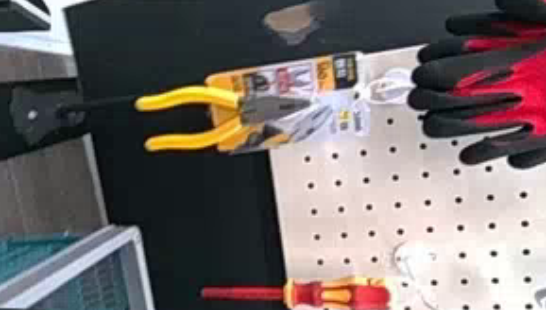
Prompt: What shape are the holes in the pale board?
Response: The holes are small and round.

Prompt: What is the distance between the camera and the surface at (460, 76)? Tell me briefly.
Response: 29.6 cm from the camera.

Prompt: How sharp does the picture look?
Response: Rather soft and slightly blurry.

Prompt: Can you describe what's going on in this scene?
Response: Some tools and work gear are displayed on and around a pale pegboard with a black surface beside it. There are yellow-handled pliers on a packaging card, a red and yellow screwdriver, and red and black gloves. White hooks are fixed to the board, and a metal-framed object sits in the lower left corner.

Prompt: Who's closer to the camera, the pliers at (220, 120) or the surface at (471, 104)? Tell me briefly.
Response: The surface at (471, 104) is the nearer one.

